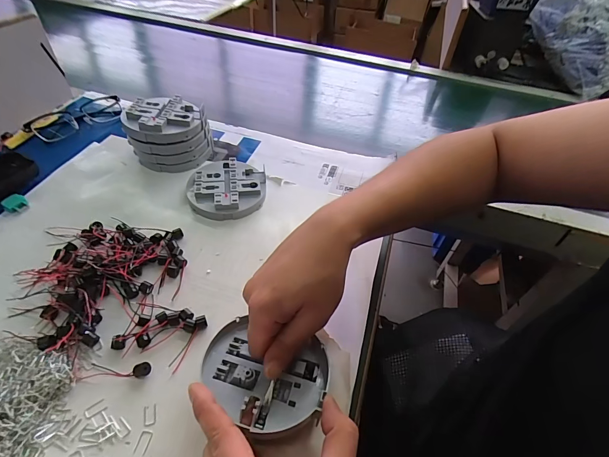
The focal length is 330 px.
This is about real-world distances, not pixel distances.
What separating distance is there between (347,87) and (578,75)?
0.52 m

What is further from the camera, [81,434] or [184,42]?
[184,42]

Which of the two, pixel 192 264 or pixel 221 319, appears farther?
pixel 192 264

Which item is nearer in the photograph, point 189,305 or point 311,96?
point 189,305

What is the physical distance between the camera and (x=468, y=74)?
2.579ft

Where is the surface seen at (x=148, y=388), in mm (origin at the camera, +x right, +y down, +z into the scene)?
(-133, 137, 284)

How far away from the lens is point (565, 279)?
1.668 ft

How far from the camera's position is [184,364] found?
299 mm

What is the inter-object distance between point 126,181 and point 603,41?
3.216 feet

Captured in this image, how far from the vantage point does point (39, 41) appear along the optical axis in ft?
1.66

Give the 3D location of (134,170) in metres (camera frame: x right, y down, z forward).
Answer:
(-0.243, -0.083, 0.473)

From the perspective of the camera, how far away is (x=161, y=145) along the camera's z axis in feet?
1.44

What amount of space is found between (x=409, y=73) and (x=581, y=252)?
536 millimetres

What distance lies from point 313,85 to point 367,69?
0.578 feet

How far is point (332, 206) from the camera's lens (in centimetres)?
28.0

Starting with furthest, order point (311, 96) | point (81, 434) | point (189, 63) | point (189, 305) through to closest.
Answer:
point (189, 63) > point (311, 96) > point (189, 305) > point (81, 434)

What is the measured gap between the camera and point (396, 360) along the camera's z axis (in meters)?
0.42

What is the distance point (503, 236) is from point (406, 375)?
10.22 inches

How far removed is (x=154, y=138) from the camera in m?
0.43

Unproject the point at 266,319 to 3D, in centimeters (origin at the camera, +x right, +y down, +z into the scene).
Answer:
(-2.9, 7.0, 25.3)

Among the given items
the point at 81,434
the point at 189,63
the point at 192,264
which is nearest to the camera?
the point at 81,434

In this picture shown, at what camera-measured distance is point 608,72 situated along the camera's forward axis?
0.71 meters

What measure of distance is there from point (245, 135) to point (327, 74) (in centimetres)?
32.8
